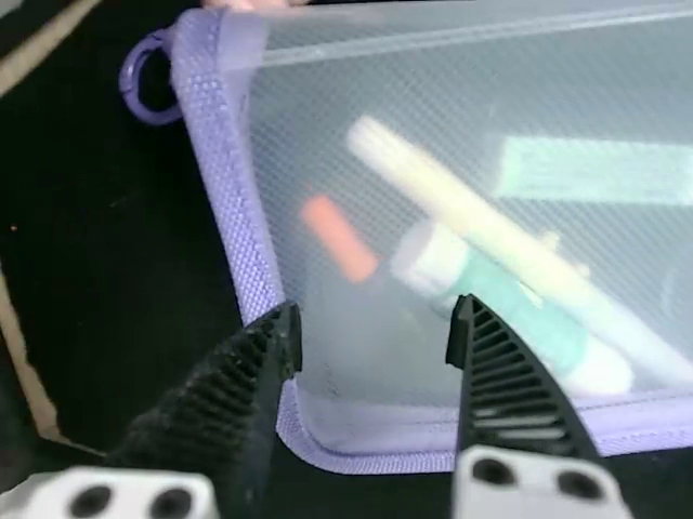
1. Seen from the camera, which is farther off, pixel x=417, y=442 or the pale green strip @ x=596, y=170? Tell me briefly.
Pixel x=417, y=442.
2. What depth would a depth sensor at the camera report for the pouch @ x=325, y=141? Tell me briefly.
Around 135 mm.
3. For this image, determine the depth of pixel x=603, y=96. Tell me briefly.
136 mm or so.
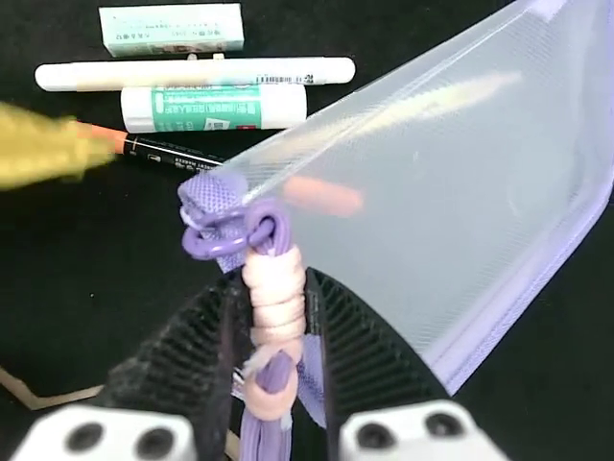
4. Seen from the camera, which is farther off, the pouch @ x=460, y=163 or pixel x=322, y=314? Tell me briefly.
The pouch @ x=460, y=163.
5. What depth would a depth sensor at the camera report for the white pen @ x=193, y=73? Tell me briefly.
Around 201 mm.
6. For this image, determine the depth of the green eraser box @ x=171, y=28. Tell me briefly.
195 mm or so.
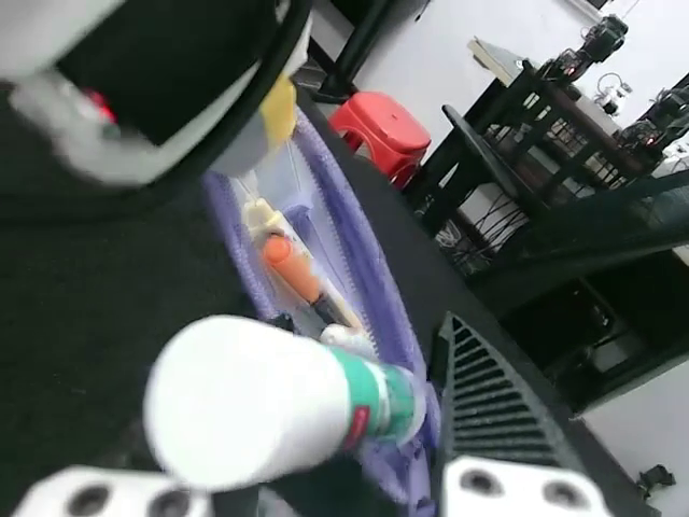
7. Seen from the camera, which is farther off, pixel x=404, y=22 or pixel x=32, y=453? Tell me briefly.
Pixel x=404, y=22.
8. What depth would a depth sensor at the camera report for pixel x=70, y=480? Tell me briefly.
Around 73 mm.
9. For this image, determine the depth of pixel x=57, y=171. Tell me briefly.
281 mm or so.
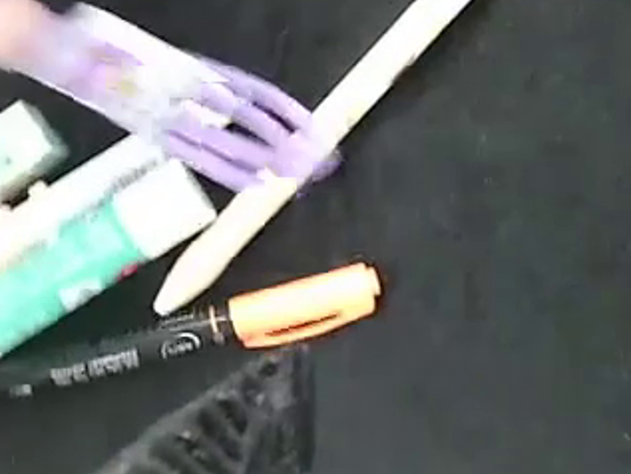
10. What depth would a depth sensor at the camera report for the orange marker @ x=132, y=353? Tell me briefly.
Around 257 mm.
11. For this image, determine the depth of pixel x=273, y=261. Tell me briefly.
259 mm or so.
